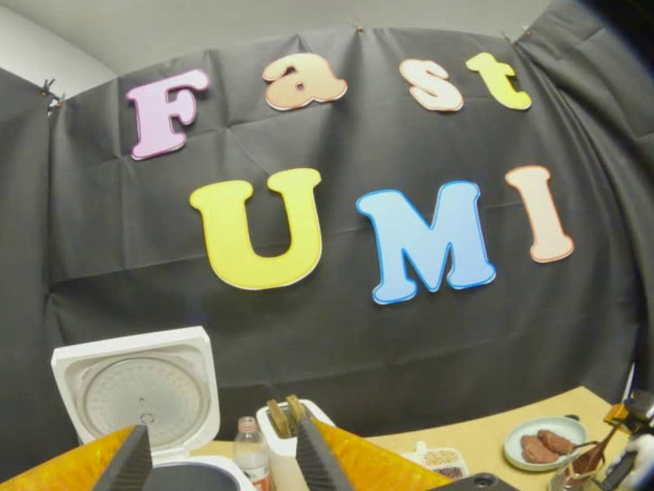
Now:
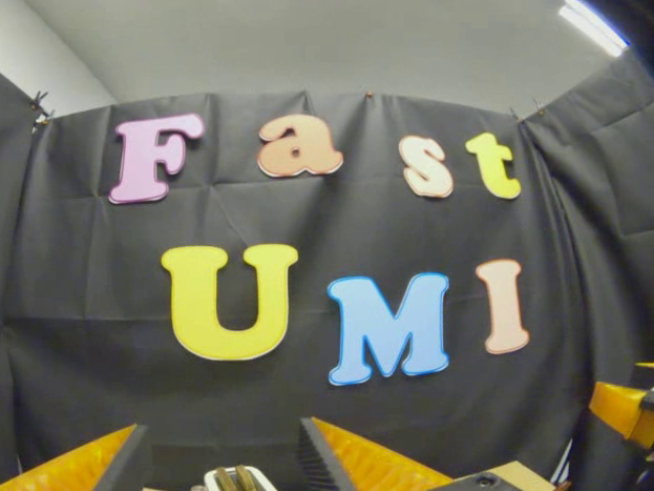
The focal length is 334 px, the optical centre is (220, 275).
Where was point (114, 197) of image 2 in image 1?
[137, 154]
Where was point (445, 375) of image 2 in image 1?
[495, 287]
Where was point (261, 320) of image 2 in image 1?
[295, 243]
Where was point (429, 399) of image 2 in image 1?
[483, 314]
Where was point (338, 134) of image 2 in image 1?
[337, 65]
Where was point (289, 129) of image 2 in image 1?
[289, 68]
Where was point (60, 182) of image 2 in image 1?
[83, 152]
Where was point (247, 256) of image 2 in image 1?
[271, 183]
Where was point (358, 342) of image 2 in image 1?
[397, 256]
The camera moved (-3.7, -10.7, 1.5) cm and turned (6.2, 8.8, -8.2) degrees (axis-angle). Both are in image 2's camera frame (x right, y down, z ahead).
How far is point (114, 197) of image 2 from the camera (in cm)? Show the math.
Match in image 1: (137, 154)
Lens distortion: too large to triangulate
Depth ~ 99.7 cm
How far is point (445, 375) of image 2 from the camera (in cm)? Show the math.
Match in image 1: (495, 287)
Lens distortion: too large to triangulate
Depth ~ 74.8 cm
